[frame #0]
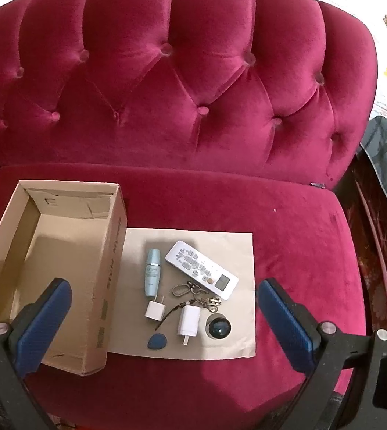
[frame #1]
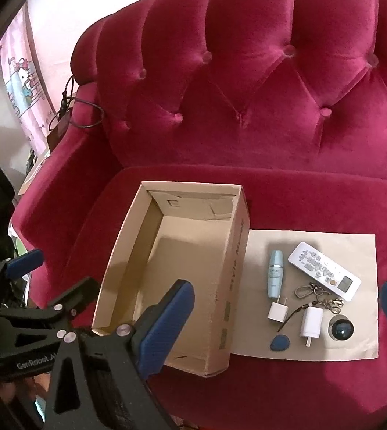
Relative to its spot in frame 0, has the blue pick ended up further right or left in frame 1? right
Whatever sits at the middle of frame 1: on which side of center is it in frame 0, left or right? left
